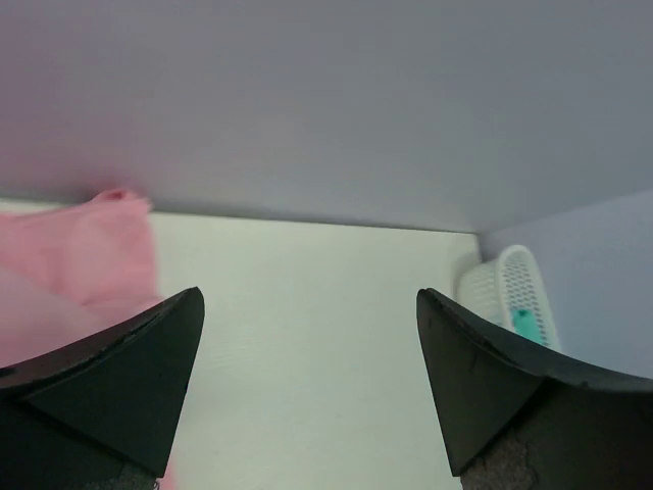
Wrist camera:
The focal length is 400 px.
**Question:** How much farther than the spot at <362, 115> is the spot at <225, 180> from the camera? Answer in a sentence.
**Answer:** Measured from the camera, the spot at <225, 180> sits behind the spot at <362, 115> by 0.064 m.

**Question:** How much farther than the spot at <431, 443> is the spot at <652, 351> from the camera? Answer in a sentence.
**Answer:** Measured from the camera, the spot at <652, 351> sits behind the spot at <431, 443> by 0.124 m.

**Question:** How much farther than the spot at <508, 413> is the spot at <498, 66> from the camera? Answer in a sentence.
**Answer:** Measured from the camera, the spot at <498, 66> sits behind the spot at <508, 413> by 0.143 m.

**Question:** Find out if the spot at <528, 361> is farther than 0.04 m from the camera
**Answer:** yes

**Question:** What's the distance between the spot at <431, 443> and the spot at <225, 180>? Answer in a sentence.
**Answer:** The direct distance between the spot at <431, 443> and the spot at <225, 180> works out to 0.466 m.

